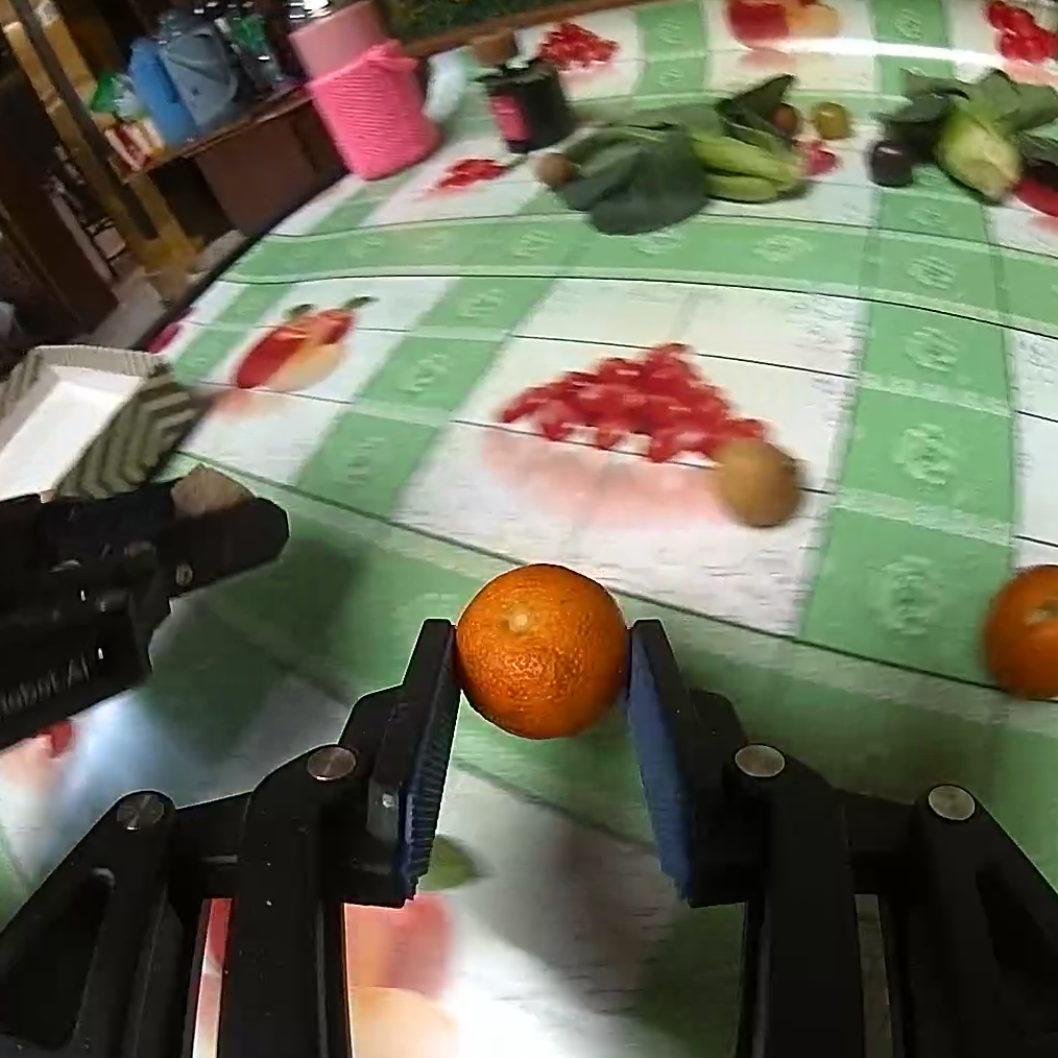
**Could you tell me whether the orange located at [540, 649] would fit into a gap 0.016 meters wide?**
no

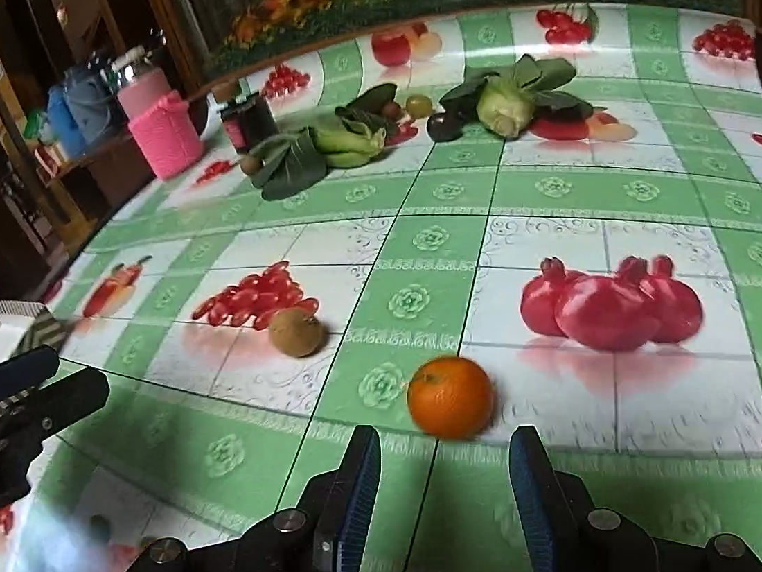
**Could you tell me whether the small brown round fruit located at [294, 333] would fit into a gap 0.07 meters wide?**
yes

